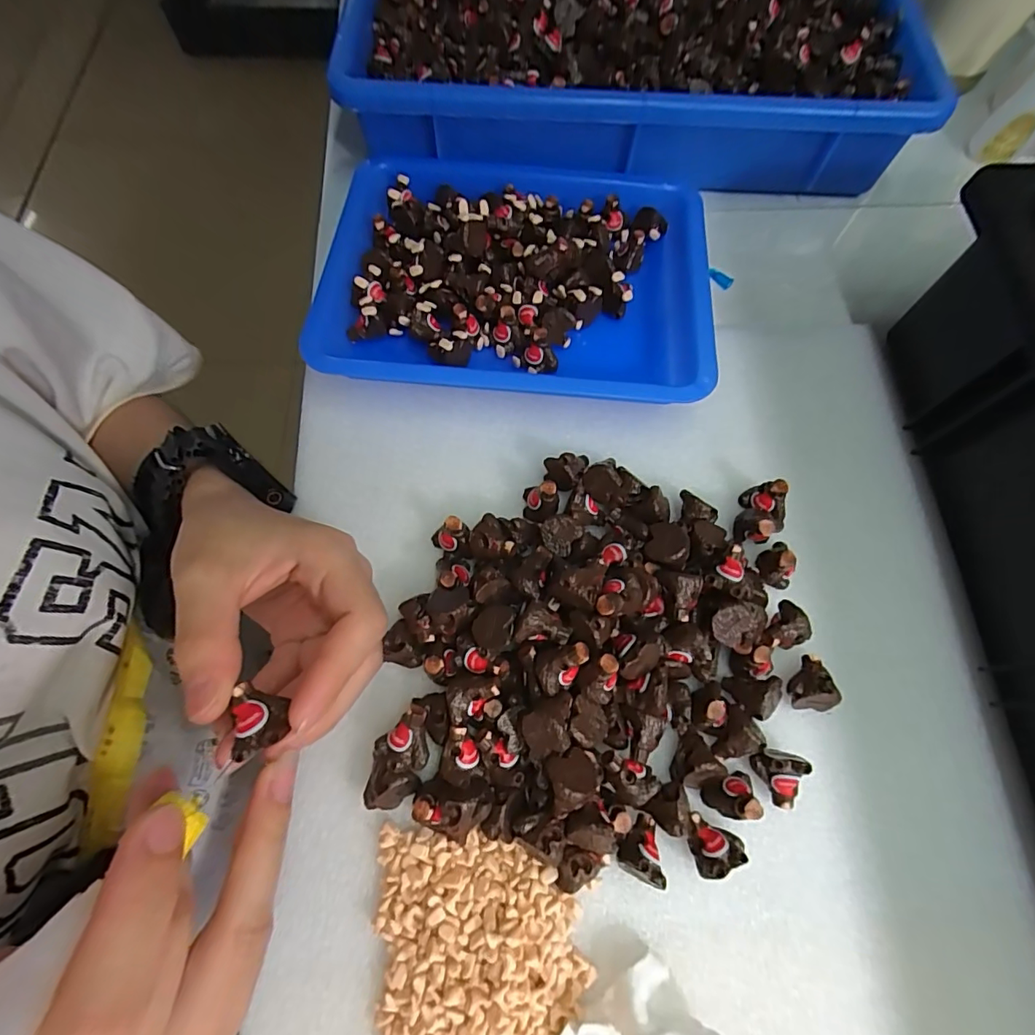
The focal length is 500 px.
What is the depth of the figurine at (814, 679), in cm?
22.7
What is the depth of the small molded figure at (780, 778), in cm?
21.4
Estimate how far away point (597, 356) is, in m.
0.277
